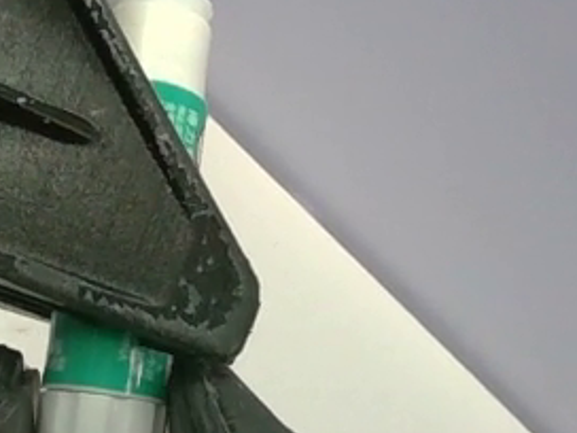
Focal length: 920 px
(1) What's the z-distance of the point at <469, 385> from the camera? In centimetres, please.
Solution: I'd say 71.7cm.
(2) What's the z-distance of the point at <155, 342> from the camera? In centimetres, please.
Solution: I'd say 12.6cm.
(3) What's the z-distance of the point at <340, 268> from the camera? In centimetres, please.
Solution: I'd say 75.5cm.
